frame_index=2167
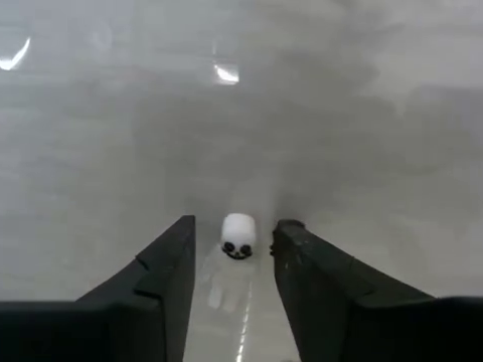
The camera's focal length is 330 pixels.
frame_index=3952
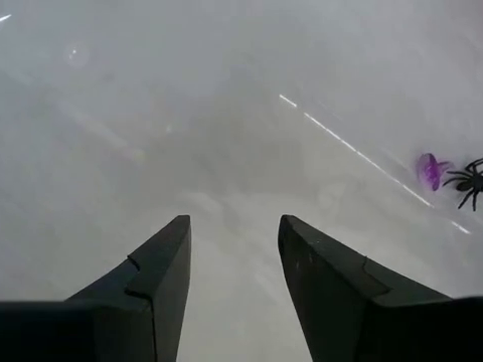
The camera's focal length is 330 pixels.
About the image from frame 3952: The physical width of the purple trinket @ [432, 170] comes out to 19 mm.
